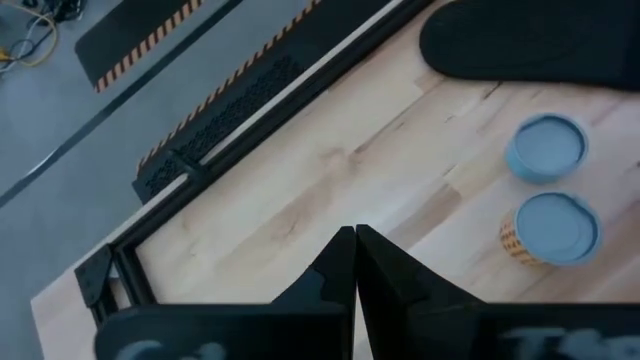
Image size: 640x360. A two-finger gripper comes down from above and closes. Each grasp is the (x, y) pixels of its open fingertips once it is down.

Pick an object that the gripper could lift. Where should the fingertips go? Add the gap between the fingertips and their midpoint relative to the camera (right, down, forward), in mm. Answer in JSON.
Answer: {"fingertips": [[519, 191], [570, 276]], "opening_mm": 85, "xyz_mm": [206, 46, 300]}

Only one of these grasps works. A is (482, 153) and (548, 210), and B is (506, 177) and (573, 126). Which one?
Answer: B

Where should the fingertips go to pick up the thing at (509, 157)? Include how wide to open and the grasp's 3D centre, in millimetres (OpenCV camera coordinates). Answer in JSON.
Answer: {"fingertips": [[505, 129], [579, 179]], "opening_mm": 86, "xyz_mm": [229, -32, 338]}

